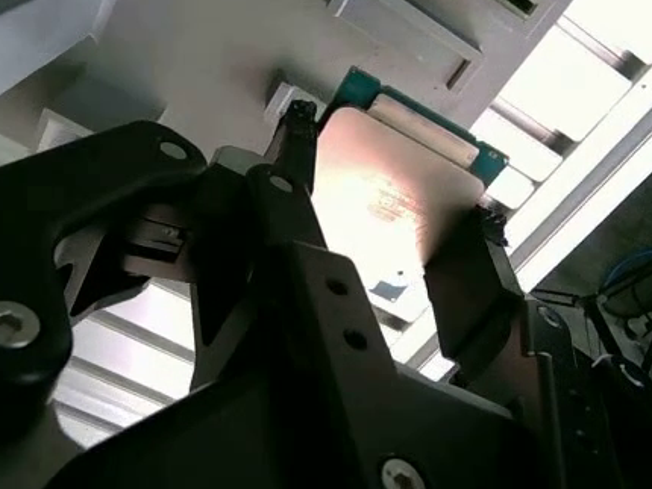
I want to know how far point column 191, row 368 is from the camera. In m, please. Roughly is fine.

Approximately 0.33 m.

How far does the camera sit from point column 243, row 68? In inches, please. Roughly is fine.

Estimated at 9 in.

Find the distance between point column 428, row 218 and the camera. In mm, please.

That's 148 mm.

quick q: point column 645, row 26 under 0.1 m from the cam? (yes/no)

no

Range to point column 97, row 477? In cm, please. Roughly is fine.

Its depth is about 6 cm.

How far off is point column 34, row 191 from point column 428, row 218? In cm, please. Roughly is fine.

It comes to 9 cm.

